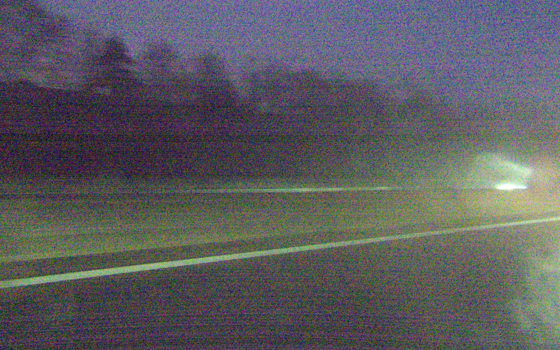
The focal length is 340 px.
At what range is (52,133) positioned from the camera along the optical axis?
27.6 m

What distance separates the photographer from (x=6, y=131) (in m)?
26.5

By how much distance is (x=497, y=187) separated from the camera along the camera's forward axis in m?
12.7

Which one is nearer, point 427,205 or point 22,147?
point 427,205

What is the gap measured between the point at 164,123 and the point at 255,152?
11.0 metres

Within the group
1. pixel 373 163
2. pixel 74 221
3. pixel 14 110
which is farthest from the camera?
pixel 373 163

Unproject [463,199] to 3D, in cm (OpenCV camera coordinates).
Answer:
(603, 78, 1144)

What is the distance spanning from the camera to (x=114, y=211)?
584 cm

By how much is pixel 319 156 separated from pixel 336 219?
35591 millimetres

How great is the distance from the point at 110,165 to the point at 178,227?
85.0 ft

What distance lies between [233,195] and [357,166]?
129ft

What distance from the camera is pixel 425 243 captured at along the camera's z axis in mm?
6872

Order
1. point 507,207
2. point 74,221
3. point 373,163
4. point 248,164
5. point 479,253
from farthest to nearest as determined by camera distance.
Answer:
point 373,163 > point 248,164 > point 507,207 > point 479,253 > point 74,221

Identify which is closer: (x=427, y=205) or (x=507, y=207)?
(x=427, y=205)

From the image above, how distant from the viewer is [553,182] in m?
15.4

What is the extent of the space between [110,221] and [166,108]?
3884cm

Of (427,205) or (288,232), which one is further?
(427,205)

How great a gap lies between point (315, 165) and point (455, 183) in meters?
29.3

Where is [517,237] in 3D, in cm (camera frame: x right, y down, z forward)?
(525, 131, 776)

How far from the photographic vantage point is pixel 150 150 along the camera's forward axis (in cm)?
3058

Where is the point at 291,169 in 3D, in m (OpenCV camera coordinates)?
(1.26, -0.64, 39.07)

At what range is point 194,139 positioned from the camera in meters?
37.0

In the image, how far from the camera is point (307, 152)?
42224mm
